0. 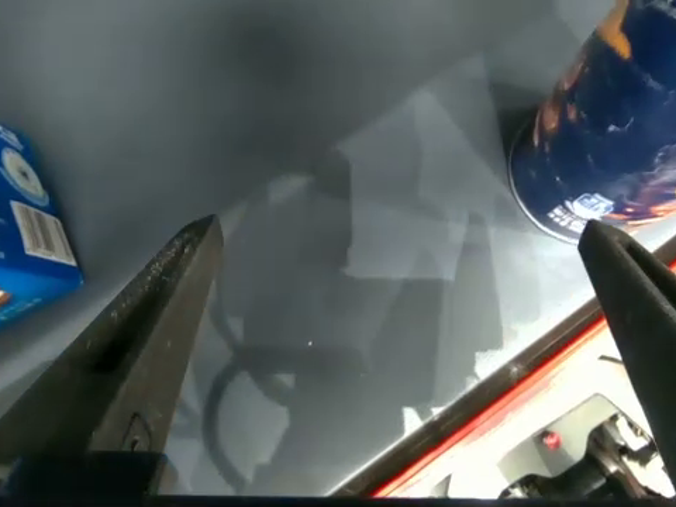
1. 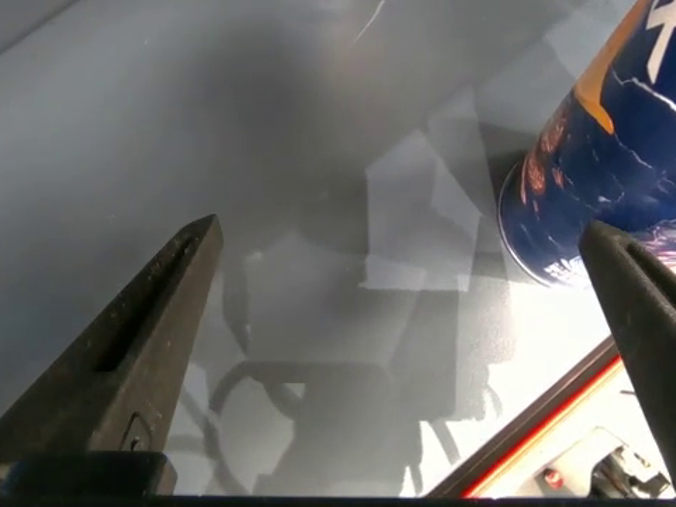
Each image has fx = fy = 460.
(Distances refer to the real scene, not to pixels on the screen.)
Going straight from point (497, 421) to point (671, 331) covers 10.9 cm.
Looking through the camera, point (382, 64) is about 21.3 cm away.
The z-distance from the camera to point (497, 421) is 18.0 cm.
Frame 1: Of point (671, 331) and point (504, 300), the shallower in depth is point (671, 331).
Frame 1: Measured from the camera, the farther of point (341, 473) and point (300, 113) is point (300, 113).
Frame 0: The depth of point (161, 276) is 10.2 cm.
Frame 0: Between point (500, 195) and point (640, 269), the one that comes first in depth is point (640, 269).
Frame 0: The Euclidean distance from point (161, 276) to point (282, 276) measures 10.6 cm.
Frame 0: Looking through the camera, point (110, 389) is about 7.7 cm away.
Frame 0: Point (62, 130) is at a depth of 21.9 cm.
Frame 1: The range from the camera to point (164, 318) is 9.2 cm.
